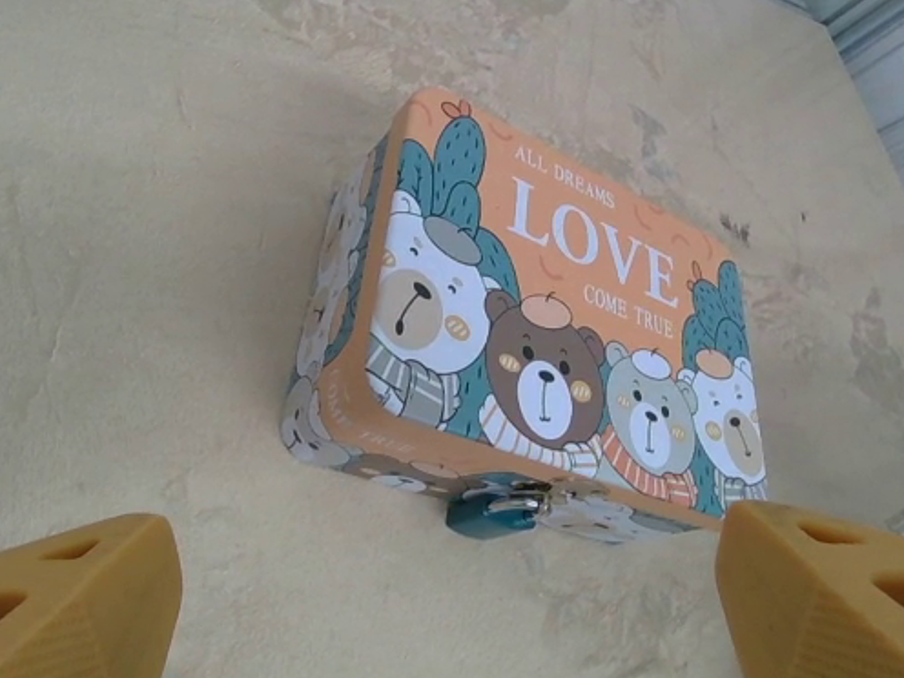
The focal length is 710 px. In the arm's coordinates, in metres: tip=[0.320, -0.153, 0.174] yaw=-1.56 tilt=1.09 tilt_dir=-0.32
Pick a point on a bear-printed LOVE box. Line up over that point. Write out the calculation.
Bear-printed LOVE box: at (518, 321)
Where the gripper would land: (155, 625)
Gap right in the picture ≈ 0.081 m
Gap up in the picture ≈ 0.092 m
Picture right, in the arm's axes = (cos(yaw), sin(yaw)) = (cos(-1.56), sin(-1.56)) = (0.011, -1.000)
Picture up, in the arm's axes = (-sin(yaw), cos(yaw)) = (1.000, 0.011)
Move = gap right * picture right + gap up * picture up = 0.081 * (0.011, -1.000) + 0.092 * (1.000, 0.011) = (0.093, -0.080) m
Target = tip + move = (0.320, -0.153) + (0.093, -0.080) = (0.413, -0.233) m
Length of the move = sqrt(0.093^2 + (-0.080)^2) = 0.123 m
Lined up to begin with (within 0.02 m)? 0.123 >= 0.02, so no
